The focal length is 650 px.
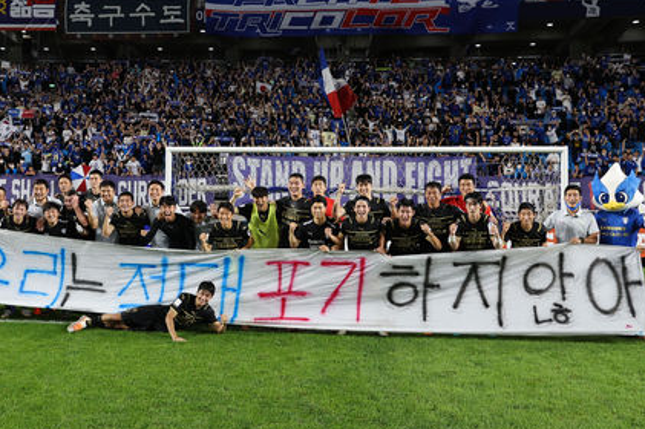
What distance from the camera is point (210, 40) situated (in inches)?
1148

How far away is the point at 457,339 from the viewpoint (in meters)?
7.77

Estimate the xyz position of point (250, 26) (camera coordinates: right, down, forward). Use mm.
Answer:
(-2907, -7597, 25653)

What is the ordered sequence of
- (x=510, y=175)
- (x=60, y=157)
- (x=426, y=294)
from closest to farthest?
(x=426, y=294) < (x=510, y=175) < (x=60, y=157)

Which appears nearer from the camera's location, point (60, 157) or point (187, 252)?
point (187, 252)

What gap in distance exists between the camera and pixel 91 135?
2410 cm

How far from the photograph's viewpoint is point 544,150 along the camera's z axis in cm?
1084

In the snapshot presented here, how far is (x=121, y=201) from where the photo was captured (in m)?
8.64

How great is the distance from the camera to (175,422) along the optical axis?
15.1 feet

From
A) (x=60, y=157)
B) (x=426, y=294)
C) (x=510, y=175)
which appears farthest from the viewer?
(x=60, y=157)

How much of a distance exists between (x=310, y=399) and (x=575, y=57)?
95.5ft

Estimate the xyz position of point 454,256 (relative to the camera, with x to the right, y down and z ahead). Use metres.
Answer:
(1.54, 0.49, 7.96)

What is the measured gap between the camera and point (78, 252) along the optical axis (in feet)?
27.2

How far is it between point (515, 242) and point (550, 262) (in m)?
0.62

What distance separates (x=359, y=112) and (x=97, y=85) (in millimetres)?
11642

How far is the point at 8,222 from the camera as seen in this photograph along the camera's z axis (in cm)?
874

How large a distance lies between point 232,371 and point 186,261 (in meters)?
2.46

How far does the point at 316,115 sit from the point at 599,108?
10757mm

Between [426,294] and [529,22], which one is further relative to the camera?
[529,22]

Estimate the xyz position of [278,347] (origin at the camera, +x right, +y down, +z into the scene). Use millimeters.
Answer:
(-495, 1435, 7161)

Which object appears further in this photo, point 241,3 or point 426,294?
point 241,3

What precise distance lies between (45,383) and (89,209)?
386 cm

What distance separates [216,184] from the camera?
40.4 ft
